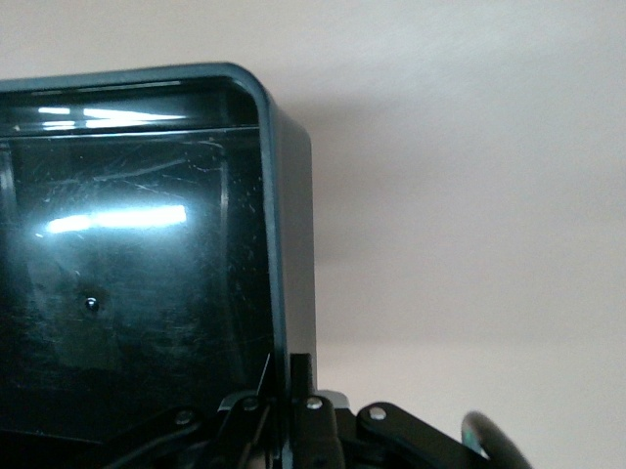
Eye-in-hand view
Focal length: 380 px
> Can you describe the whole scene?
A dark plastic container with rounded corners sits on a plain pale surface, with bright light reflecting off its glossy inside. Black gripper parts with metal screws reach in at the bottom, and part of a dark, curved cable-like piece shows near the lower right.
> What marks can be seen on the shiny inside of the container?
It has fine scratches and scuffs.
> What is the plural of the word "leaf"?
The plural of "leaf" is "leaves".
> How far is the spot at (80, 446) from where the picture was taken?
255 mm.
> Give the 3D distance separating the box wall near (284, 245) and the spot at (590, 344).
379 mm.
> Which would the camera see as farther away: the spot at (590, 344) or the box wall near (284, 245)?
The spot at (590, 344).
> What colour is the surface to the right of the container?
It is a pale off-white, slightly greyish colour.
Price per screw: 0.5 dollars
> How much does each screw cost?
0.5 dollars
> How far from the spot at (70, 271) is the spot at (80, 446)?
124 mm.
